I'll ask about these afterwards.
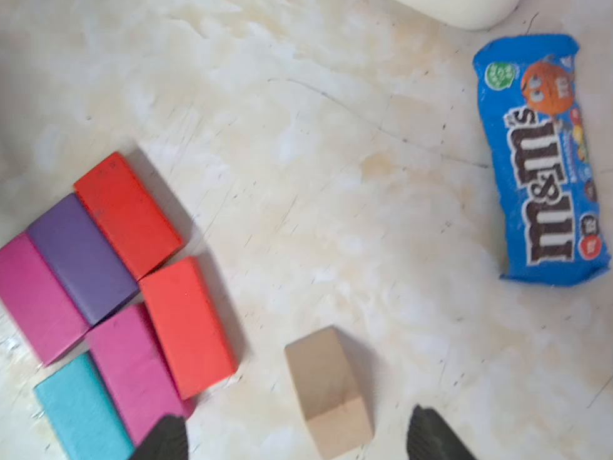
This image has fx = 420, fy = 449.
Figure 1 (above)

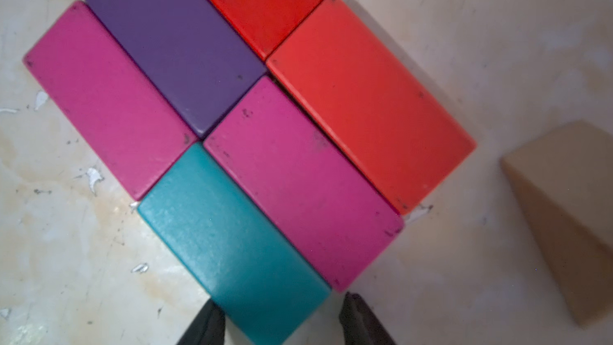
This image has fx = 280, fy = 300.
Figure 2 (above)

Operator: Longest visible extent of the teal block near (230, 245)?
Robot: 6 centimetres.
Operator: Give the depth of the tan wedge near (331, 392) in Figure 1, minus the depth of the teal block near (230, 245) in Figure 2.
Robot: 12 centimetres.
